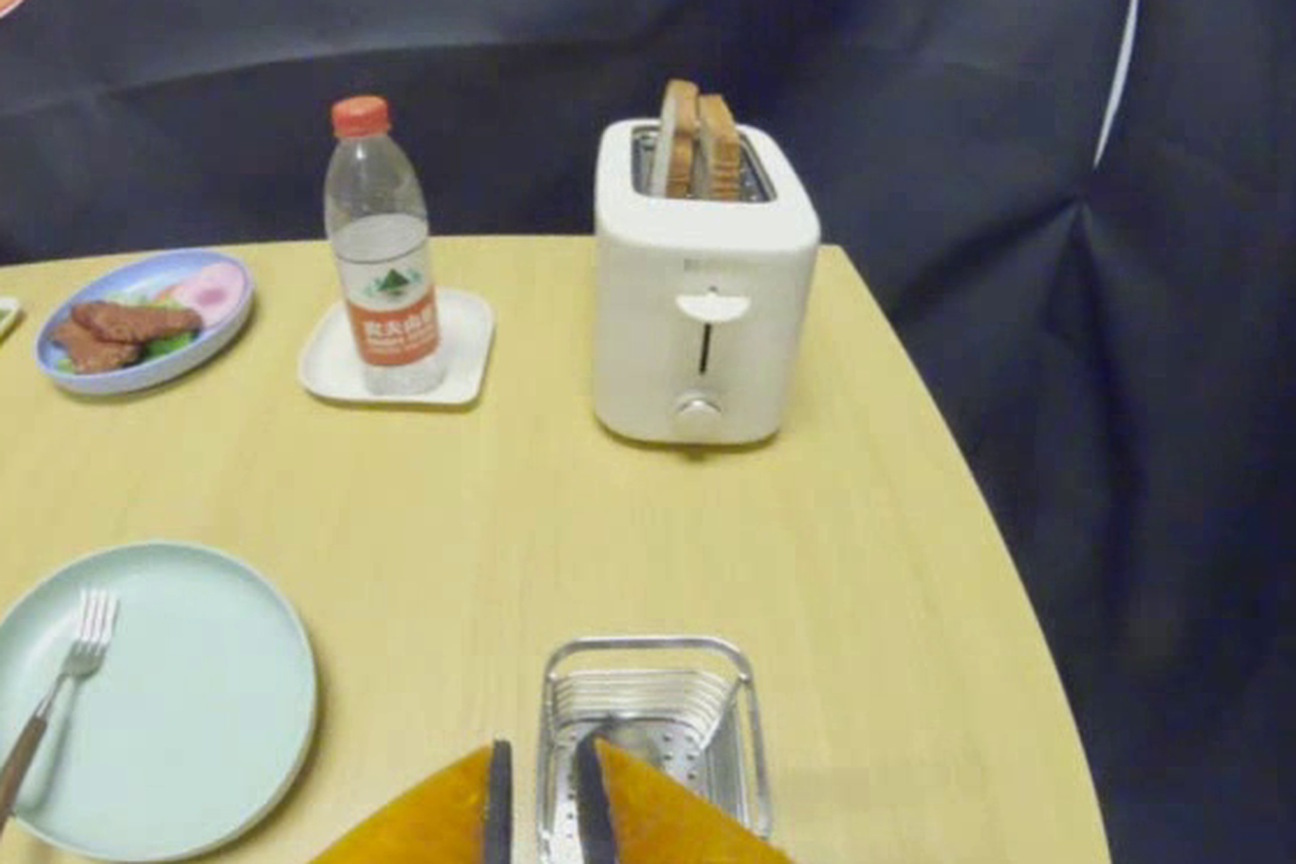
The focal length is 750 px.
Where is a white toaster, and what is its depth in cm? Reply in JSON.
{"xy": [705, 260], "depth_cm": 35.9}
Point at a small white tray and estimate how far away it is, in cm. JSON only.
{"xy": [335, 376], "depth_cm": 52.9}
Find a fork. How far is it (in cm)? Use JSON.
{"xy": [86, 649], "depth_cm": 34.1}
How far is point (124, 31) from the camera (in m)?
0.61
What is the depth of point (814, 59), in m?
0.65
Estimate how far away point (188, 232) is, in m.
0.78
